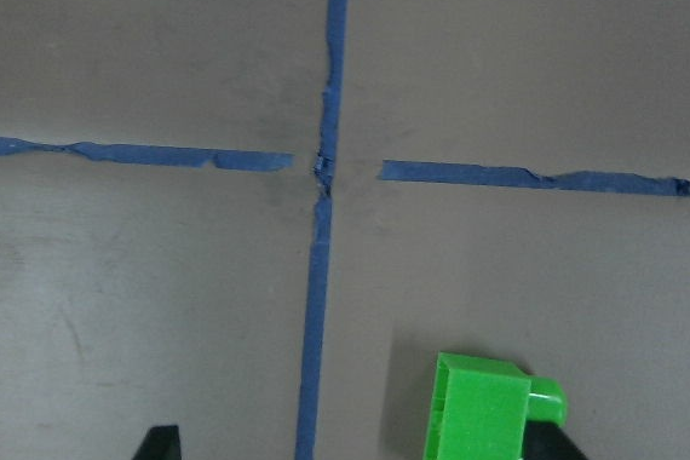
The side of the gripper that the green studded plastic brick near x=483, y=402 is on is the right.
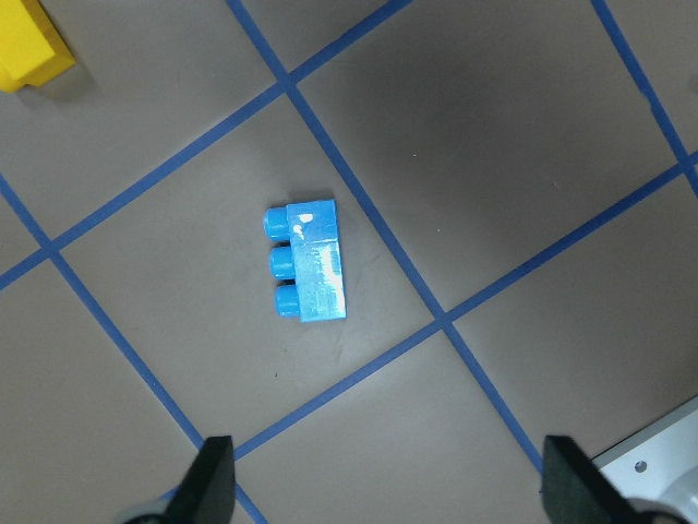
The side of the gripper that the yellow block near x=35, y=55 is on is the left.
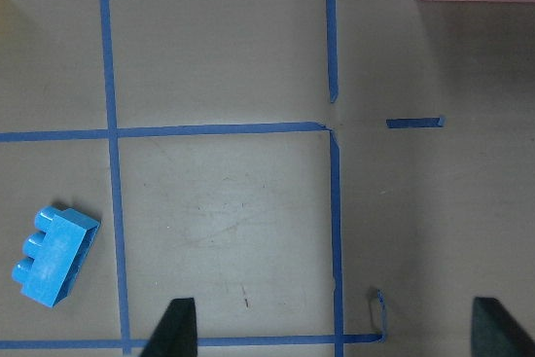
The side of the gripper that the blue block near x=56, y=250 is on is the left.
